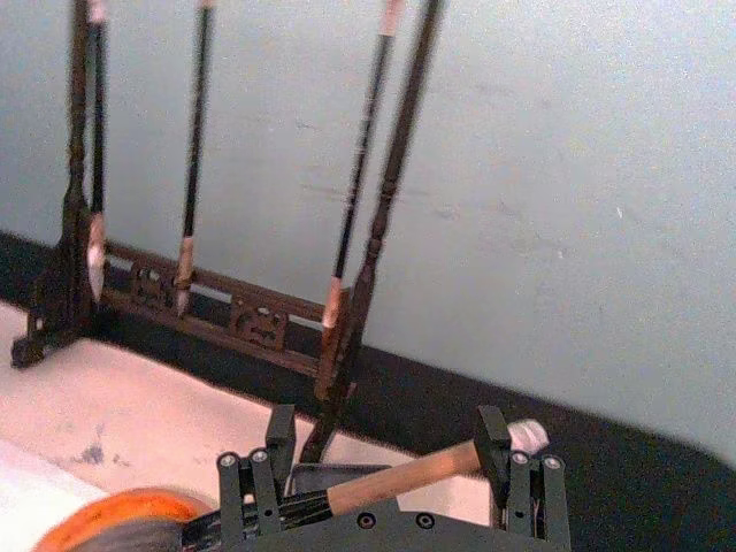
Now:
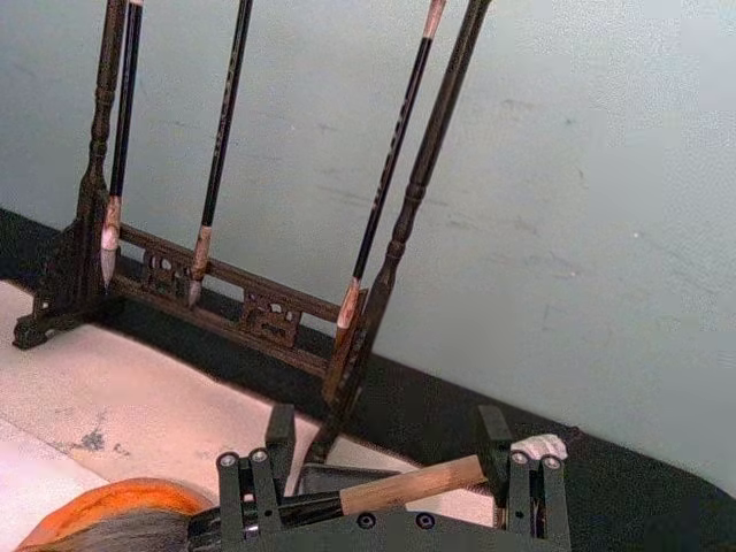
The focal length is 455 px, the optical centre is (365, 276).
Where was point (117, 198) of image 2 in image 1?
[100, 214]
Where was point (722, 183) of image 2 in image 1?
[700, 154]
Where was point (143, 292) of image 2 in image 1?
[133, 305]
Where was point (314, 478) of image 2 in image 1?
[305, 478]
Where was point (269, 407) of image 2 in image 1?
[266, 408]
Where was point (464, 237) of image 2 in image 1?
[448, 226]
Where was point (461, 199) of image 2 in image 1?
[443, 188]
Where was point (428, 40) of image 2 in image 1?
[389, 37]
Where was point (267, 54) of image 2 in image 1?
[239, 57]
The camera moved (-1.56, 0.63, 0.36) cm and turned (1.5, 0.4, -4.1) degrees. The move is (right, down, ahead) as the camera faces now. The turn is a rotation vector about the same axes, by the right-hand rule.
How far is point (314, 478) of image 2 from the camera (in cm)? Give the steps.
In image 1: (305, 478)
Lens distortion: small
Without the rotation = (305, 478) rotated by (-1.5, -0.4, 4.1) degrees = (286, 488)
Disparity in x = 286 - 314 = -28 px
Pixels from centre = 286 - 365 = -79 px
Depth = (focal length * move right - pixels from centre * move ahead) / disparity = (455 * (-1.56) - (-79) * 0.36) / (-28) = (-709.8 - (-28.44)) / (-28) = -681.36 / (-28) = 24.3 cm
